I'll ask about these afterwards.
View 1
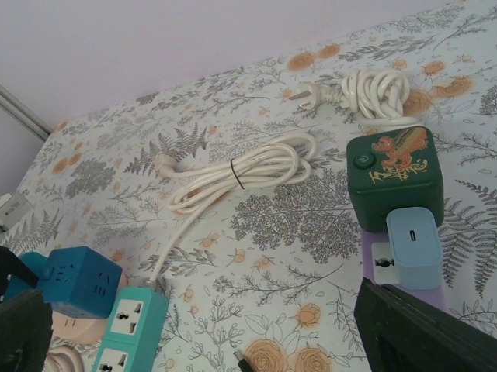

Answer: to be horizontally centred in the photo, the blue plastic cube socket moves left.
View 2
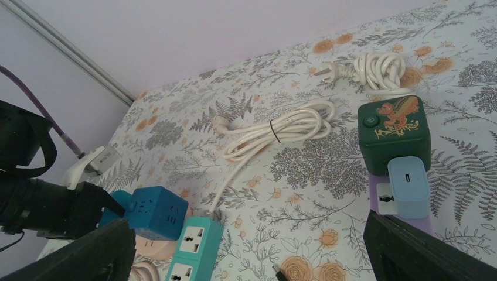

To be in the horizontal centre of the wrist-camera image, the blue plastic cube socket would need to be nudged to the left.
